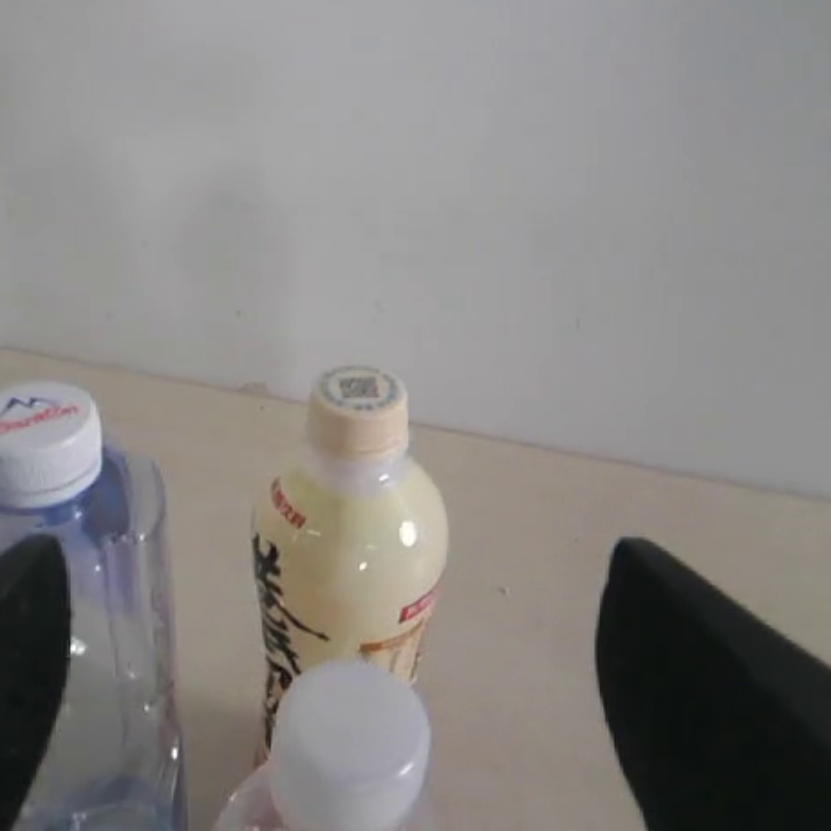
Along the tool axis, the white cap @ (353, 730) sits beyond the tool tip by 3.9 cm.
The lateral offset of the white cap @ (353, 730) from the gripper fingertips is 0.2 cm to the right.
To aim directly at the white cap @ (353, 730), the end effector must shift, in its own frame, down.
